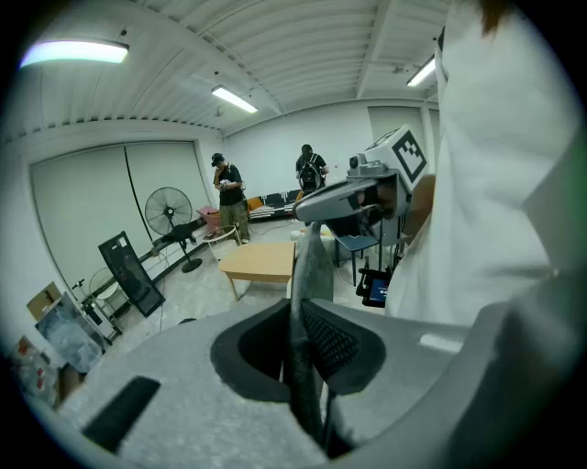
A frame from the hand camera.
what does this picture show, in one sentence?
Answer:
a gripper's-eye view of a bright white room with a wooden table, a large fan and two people standing in the background.
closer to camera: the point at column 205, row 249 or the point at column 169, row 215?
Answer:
the point at column 169, row 215
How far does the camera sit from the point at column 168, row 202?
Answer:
181 cm
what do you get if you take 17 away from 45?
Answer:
45 minus 17 is 28.
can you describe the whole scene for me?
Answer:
it's a room with white walls, a ribbed white ceiling and strip lights, seen through a round fisheye view with a gripper's dark pads up close. two people in dark tops stand toward the back, near a big black fan and a light wooden table. someone or something in white fabric fills the right side, next to a device with a black and white square marker on it.
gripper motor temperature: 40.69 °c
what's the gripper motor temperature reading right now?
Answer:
the gripper motor temperature reads 40.69 °c.
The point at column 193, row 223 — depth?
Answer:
300 cm
